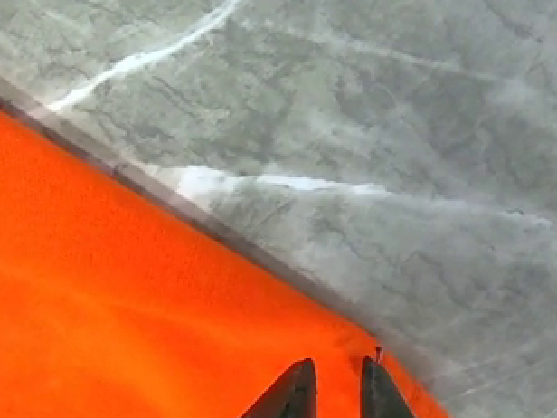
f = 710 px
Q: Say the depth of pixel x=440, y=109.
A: about 13.9 cm
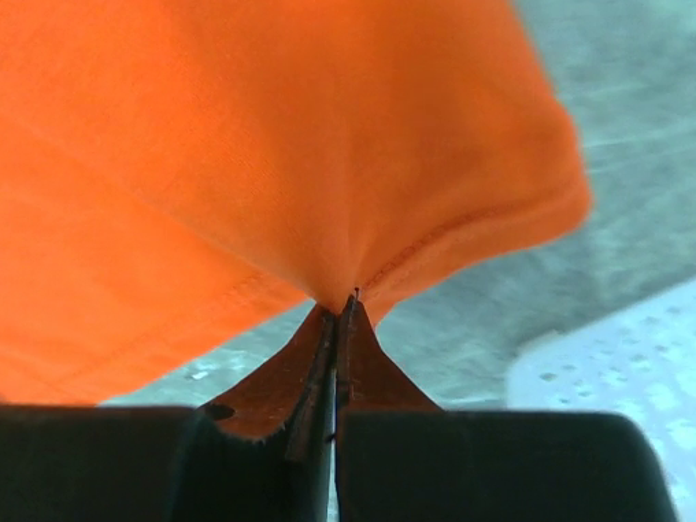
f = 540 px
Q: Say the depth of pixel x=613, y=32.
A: about 12.8 cm
